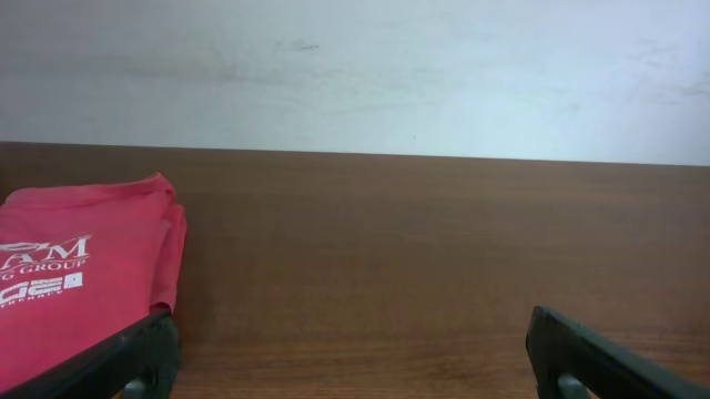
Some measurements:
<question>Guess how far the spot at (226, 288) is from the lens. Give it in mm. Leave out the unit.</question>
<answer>333</answer>
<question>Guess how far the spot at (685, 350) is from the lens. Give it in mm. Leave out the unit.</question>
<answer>303</answer>
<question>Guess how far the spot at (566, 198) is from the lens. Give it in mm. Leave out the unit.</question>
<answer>526</answer>
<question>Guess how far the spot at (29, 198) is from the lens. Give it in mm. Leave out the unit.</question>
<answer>333</answer>
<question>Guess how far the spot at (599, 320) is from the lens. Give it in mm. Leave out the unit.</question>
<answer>327</answer>
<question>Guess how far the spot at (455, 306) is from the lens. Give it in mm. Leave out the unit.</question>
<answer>332</answer>
